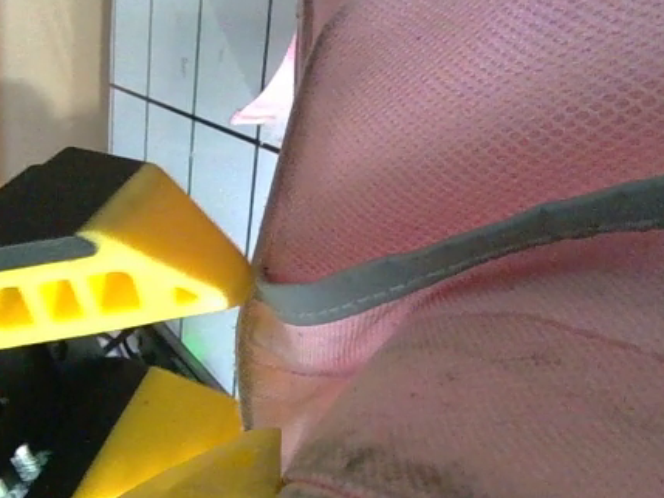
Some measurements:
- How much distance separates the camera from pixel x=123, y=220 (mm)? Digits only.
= 128
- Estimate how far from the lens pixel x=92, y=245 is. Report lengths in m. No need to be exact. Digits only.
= 0.12
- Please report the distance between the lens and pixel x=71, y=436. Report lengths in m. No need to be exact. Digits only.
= 0.18
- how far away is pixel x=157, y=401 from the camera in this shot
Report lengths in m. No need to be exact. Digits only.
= 0.19
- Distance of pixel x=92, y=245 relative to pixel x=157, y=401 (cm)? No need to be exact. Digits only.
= 9
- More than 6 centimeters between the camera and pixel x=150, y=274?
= Yes.
